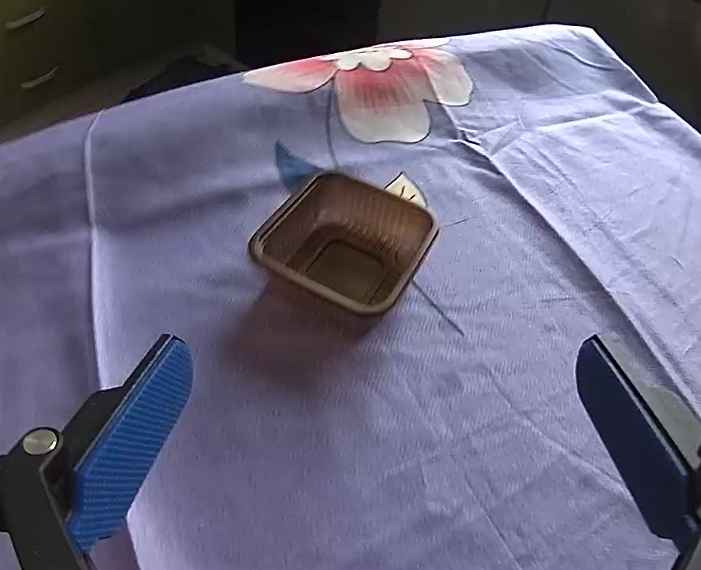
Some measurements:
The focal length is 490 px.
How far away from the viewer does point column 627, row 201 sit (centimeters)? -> That's 27.7 cm.
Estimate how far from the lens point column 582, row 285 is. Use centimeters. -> Around 23.5 cm.
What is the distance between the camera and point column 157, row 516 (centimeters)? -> Approximately 15.8 cm.
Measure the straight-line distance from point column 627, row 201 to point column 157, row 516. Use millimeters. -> Just about 311 mm.
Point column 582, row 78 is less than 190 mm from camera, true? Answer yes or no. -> No.
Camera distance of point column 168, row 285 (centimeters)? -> It's roughly 21.9 cm from the lens.
